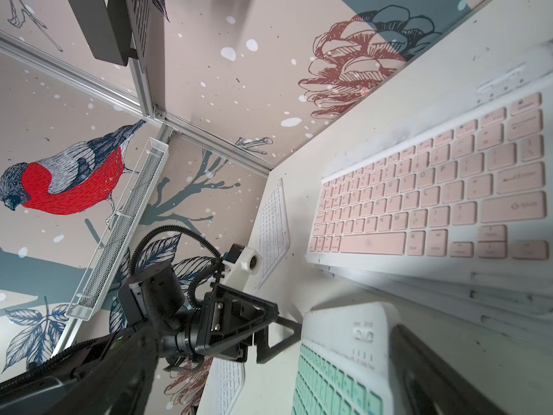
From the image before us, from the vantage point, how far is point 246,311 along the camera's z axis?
0.27m

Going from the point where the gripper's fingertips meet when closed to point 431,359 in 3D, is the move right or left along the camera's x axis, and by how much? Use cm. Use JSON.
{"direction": "right", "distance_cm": 5.0}

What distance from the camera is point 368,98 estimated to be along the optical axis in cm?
38.6

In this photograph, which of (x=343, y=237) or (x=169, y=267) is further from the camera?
(x=169, y=267)

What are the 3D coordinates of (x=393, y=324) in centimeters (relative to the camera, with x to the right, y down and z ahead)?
(5.4, 5.1, 11.0)

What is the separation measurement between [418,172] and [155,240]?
70.5cm

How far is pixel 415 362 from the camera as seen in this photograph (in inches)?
3.09

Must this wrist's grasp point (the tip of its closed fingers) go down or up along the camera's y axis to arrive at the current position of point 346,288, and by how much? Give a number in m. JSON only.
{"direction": "down", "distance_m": 0.041}

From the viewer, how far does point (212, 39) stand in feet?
1.47

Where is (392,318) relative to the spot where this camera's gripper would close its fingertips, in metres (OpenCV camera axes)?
(0.056, 0.000, 0.017)

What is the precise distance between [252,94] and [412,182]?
1.462 feet

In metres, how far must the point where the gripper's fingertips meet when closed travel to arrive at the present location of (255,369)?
0.38

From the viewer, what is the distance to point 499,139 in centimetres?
15.5

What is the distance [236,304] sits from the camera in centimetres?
26.6

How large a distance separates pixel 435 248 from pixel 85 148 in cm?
83.5

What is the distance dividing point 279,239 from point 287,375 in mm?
241

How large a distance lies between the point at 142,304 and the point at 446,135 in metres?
0.36

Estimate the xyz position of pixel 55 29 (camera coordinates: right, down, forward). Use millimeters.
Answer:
(-517, -387, 531)

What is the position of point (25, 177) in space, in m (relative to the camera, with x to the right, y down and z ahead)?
(-0.654, -0.073, 0.593)

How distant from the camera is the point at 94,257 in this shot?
62.9cm

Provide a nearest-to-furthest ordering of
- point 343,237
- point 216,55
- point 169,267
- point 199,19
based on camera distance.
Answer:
1. point 343,237
2. point 169,267
3. point 199,19
4. point 216,55

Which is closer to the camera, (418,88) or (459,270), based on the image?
(459,270)

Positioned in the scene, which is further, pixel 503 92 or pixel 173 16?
pixel 173 16

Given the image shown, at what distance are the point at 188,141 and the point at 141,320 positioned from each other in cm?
59.2

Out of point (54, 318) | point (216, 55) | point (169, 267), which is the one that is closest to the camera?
point (169, 267)

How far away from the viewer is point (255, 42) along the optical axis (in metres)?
0.43

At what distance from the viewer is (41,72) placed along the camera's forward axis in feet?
2.06
